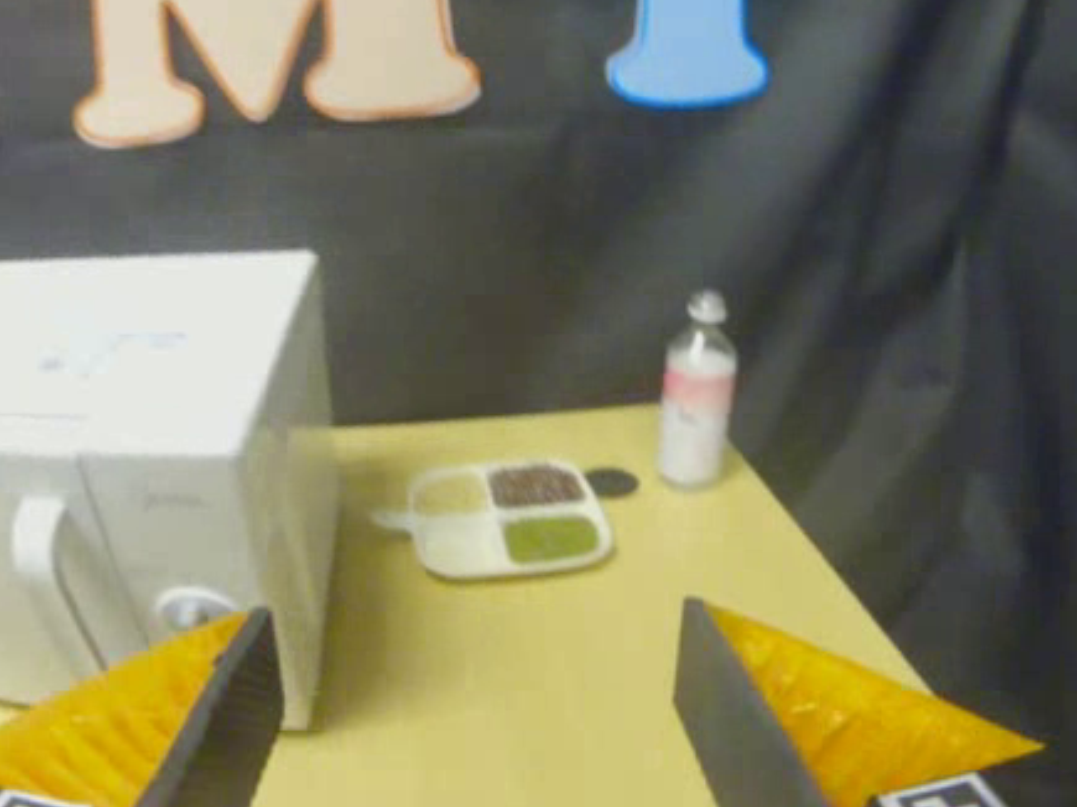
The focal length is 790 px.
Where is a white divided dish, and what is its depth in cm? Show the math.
Position in the image: (511, 513)
Edge pixels: (395, 530), (602, 512)
Size in pixels = √((602 − 395)² + (530 − 512)²) = 208 px
Physical size ≈ 16.9 cm
Distance from the camera = focal length × physical size ÷ size in pixels = 790 × 16.9 ÷ 208 = 64.2 cm
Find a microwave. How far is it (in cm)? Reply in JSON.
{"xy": [18, 461], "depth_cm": 31.1}
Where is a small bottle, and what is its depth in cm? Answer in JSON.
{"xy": [696, 387], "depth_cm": 63.4}
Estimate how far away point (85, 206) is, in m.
0.691
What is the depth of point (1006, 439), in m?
0.778
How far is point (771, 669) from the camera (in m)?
0.110
